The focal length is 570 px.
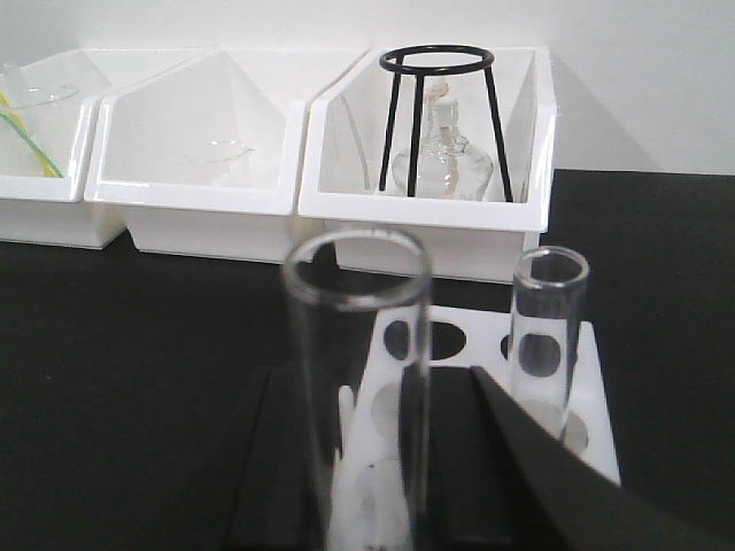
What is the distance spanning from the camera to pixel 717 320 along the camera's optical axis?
33.8cm

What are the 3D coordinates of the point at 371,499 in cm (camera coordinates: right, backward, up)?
(0.1, -9.3, -3.9)

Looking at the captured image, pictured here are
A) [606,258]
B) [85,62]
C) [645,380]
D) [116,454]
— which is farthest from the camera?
[85,62]

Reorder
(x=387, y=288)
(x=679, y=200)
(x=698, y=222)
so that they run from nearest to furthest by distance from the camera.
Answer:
(x=387, y=288) < (x=698, y=222) < (x=679, y=200)

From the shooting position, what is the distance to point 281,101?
1.853 feet

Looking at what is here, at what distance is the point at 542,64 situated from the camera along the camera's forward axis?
443mm

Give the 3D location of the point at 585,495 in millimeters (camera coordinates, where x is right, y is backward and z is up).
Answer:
(27, -70, -29)

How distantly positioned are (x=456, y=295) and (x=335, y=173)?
12.0 cm

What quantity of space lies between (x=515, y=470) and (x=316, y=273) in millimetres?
315

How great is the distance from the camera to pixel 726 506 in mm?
235

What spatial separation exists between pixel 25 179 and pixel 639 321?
0.421m

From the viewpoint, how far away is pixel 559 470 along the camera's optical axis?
7.6 cm

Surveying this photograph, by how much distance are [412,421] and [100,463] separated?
0.760 feet

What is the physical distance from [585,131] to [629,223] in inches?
4.67

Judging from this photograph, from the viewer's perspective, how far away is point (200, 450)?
10.66 inches

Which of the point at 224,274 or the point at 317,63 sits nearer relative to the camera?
the point at 224,274

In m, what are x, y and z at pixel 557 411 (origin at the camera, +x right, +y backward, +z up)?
(0.047, -0.141, -0.038)

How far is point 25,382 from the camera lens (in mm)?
320

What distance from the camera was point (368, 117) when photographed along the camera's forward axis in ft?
1.532

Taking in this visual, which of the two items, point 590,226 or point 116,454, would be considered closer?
point 116,454

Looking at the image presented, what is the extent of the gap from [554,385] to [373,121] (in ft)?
1.238

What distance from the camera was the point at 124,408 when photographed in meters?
0.298

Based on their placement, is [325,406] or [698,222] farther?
[698,222]
